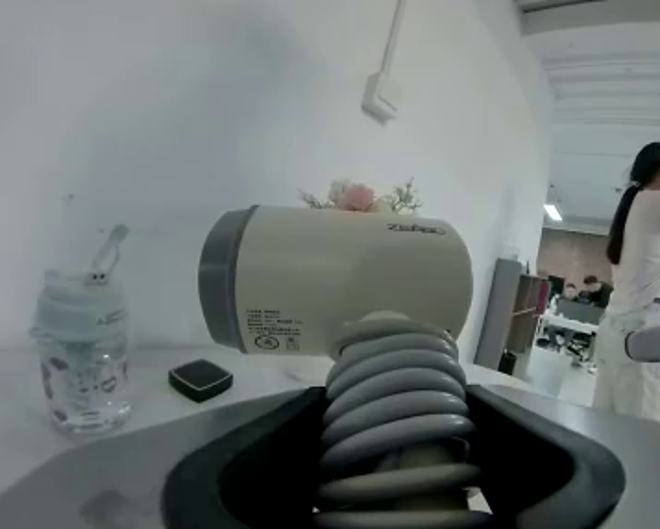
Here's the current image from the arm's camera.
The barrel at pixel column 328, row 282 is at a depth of 4.6 inches.
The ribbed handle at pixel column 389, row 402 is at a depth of 3.4 inches.
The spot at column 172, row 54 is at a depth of 13.7 inches.
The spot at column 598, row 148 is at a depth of 79.0 inches.
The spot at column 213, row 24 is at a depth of 14.3 inches.
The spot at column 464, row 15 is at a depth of 28.9 inches.
